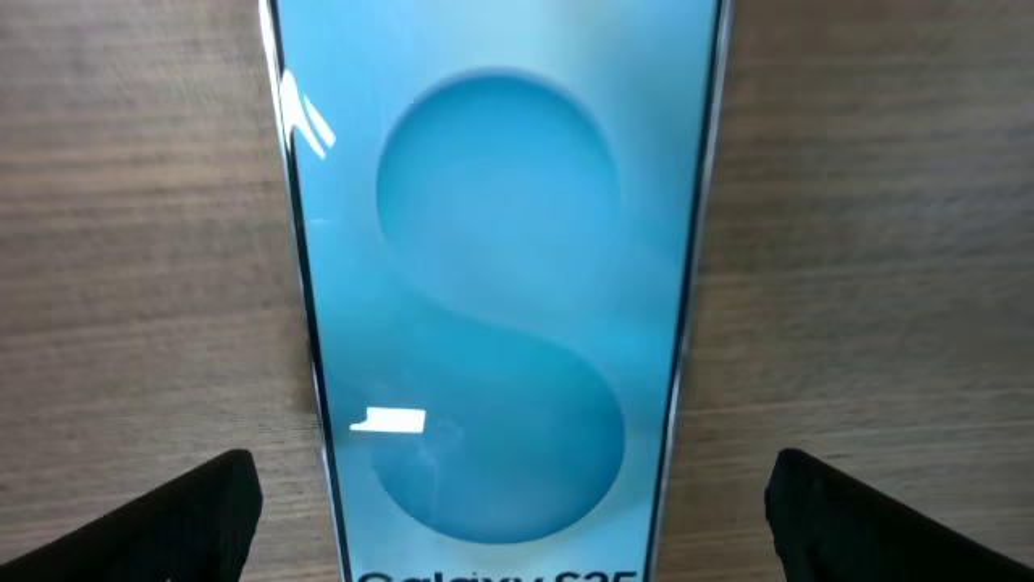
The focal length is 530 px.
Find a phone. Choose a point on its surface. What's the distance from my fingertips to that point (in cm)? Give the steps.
Where the fingertips would meet: pixel (513, 477), depth ≈ 9.5 cm
Phone: pixel (496, 122), depth ≈ 9.0 cm
Ahead = object depth - fingertip depth = 9.0 - 9.5 = -0.5 cm
Right of the fingertips ≈ -0.3 cm
Down from the fingertips ≈ -6.3 cm
Straight-line distance = √(ahead² + right² + down²) = √((-0.5)² + (-0.3)² + (-6.3)²) = 6.3 cm
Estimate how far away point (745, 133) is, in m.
0.094
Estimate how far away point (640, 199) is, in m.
0.096
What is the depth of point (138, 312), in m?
0.102
